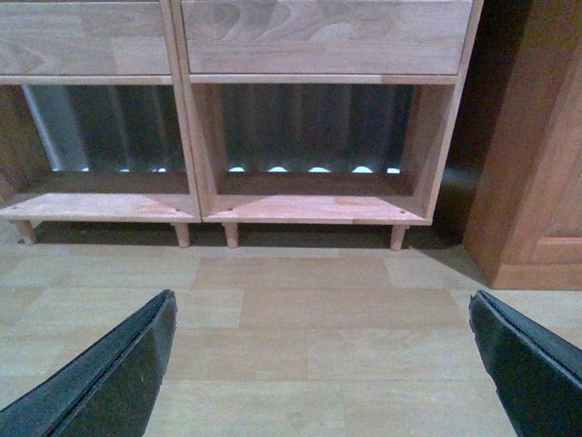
How far does the surface at column 476, row 45 lie from the point of view of this shot? Give it in cm.
86cm
Which of the two, the darker cabinet at column 536, row 182 or the surface at column 202, row 107, is further from the camera?
the surface at column 202, row 107
Identify whichever of the surface at column 475, row 50 and the surface at column 201, row 382 lies farther from the camera.
the surface at column 475, row 50
What's the range from the camera to the surface at column 221, row 188? Give it in cm.
107cm
Find the depth of the surface at column 290, row 366. Give it in cm.
70cm
